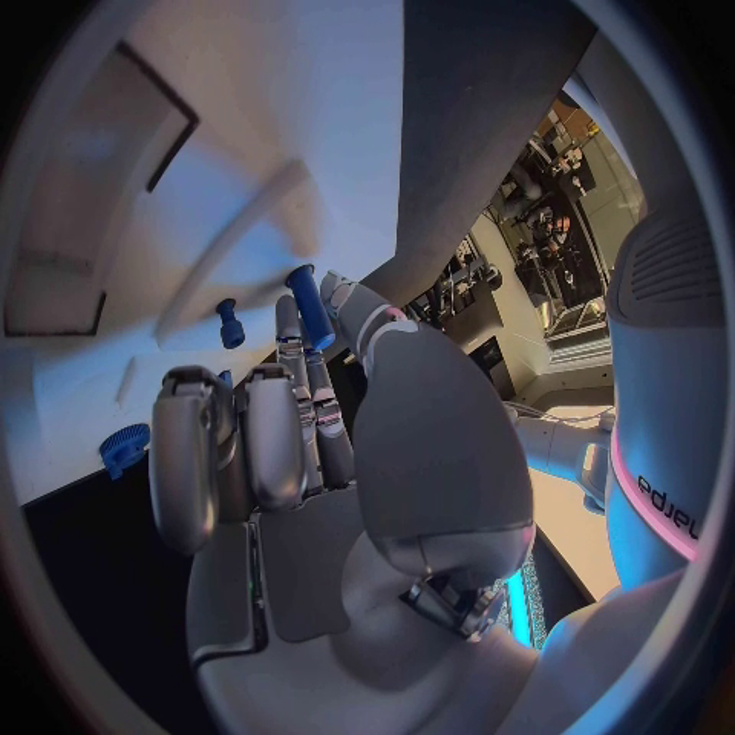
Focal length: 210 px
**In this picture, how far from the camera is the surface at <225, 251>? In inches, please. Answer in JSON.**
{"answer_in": 2.8}

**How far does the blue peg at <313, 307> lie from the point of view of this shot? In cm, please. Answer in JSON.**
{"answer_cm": 11.8}

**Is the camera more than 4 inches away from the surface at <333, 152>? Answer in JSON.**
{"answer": false}

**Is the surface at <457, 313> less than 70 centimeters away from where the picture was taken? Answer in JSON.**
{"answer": false}

